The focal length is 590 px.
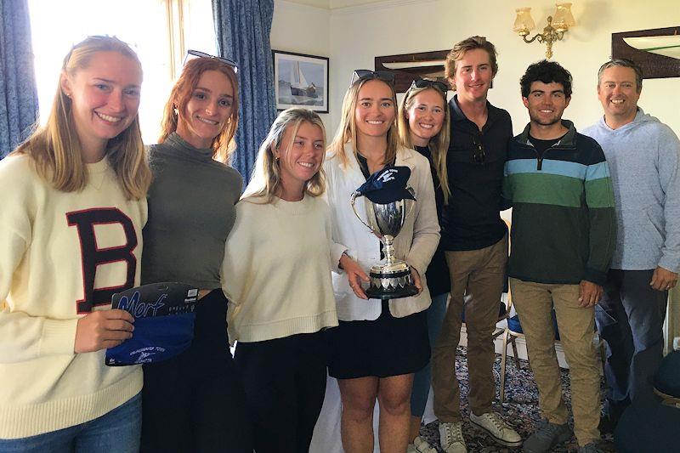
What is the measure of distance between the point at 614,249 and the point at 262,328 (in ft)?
4.90

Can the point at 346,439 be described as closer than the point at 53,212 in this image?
No

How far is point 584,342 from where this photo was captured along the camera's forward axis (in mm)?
2459

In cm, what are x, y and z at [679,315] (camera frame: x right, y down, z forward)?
(187, 49, 327)

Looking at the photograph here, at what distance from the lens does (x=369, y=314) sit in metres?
2.00

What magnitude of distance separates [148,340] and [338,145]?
103cm

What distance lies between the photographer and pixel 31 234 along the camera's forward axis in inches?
46.9

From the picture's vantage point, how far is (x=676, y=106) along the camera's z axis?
393cm

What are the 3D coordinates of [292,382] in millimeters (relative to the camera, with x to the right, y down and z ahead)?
(-139, 458, 1744)

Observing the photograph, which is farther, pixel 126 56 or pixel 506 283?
pixel 506 283

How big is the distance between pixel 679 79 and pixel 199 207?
11.8 feet

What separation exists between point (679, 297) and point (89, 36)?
320 cm

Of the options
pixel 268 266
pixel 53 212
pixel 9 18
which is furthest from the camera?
pixel 9 18

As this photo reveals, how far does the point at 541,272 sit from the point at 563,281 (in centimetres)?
9

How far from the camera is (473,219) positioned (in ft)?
8.13

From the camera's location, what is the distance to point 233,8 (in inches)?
174

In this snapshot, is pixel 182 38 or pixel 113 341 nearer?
pixel 113 341

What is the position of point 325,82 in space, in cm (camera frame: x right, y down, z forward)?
(-13, -130, 535)

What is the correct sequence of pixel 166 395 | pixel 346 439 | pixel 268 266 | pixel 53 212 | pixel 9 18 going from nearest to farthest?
pixel 53 212, pixel 166 395, pixel 268 266, pixel 346 439, pixel 9 18

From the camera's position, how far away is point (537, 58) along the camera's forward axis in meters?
4.38

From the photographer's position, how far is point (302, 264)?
5.82ft

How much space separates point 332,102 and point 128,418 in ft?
14.4

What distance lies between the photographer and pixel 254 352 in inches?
68.4
